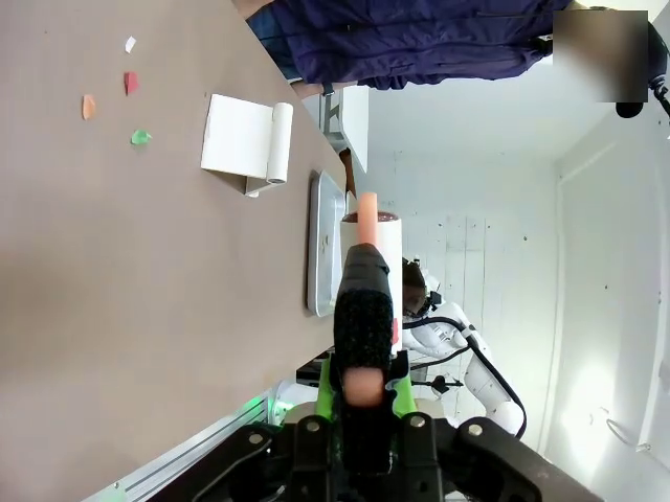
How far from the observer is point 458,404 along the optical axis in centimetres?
353.2

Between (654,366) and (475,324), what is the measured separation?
1.930 m

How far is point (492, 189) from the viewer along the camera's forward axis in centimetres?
362.8

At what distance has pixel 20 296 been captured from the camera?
200mm

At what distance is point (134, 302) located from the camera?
0.328 m

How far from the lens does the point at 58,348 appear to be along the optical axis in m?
0.233

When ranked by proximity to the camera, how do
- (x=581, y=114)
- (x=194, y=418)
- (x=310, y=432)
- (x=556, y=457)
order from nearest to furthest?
(x=310, y=432)
(x=194, y=418)
(x=581, y=114)
(x=556, y=457)

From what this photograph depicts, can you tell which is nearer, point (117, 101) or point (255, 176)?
point (117, 101)

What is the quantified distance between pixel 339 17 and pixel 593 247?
10.318 feet

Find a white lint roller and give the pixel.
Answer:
(369, 224)

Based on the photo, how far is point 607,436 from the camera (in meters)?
2.209

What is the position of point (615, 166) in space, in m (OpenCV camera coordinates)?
(2.238, -0.716, 2.387)

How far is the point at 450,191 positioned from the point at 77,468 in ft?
12.688

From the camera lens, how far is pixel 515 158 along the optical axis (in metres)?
3.530

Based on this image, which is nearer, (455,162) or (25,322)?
(25,322)

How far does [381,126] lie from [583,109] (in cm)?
185.2

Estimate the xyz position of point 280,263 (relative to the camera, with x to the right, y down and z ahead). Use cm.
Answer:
(-10.4, 1.3, 71.2)

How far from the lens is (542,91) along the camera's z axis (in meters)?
2.415
